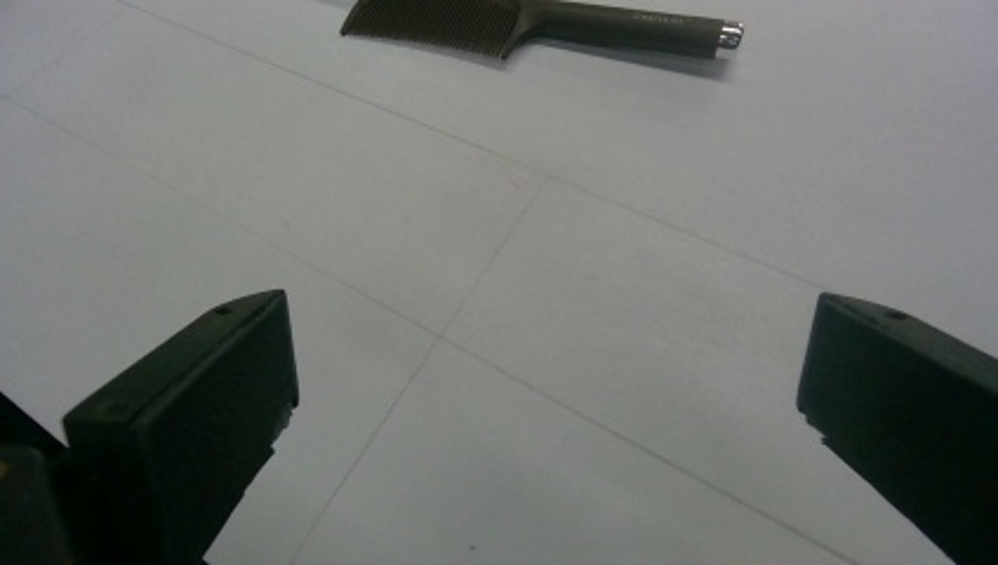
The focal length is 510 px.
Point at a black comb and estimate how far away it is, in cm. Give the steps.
Location: (478, 27)
Edges: (342, 29), (742, 29)
Size in the image = 742 - 342 = 400 px
Actual size ~ 21.9 cm
Depth = focal length * actual size / size in the image = 510 * 21.9 / 400 = 27.9 cm
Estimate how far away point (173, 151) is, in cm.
26.5
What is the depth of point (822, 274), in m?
0.208
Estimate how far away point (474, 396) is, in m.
0.195
